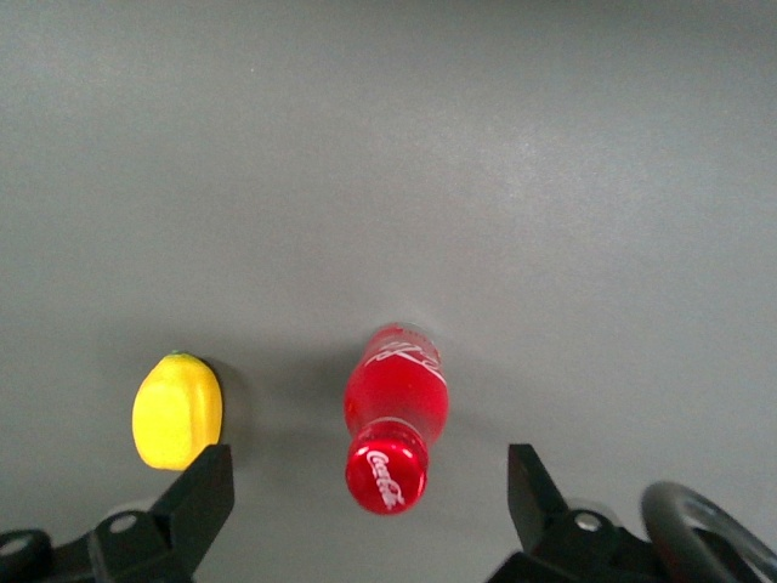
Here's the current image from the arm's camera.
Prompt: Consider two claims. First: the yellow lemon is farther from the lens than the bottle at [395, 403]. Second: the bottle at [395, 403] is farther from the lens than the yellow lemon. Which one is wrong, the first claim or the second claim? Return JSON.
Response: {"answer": "the second claim"}

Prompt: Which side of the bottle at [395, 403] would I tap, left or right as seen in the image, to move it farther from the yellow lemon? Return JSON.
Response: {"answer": "left"}

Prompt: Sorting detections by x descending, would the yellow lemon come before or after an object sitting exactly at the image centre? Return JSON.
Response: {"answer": "after"}

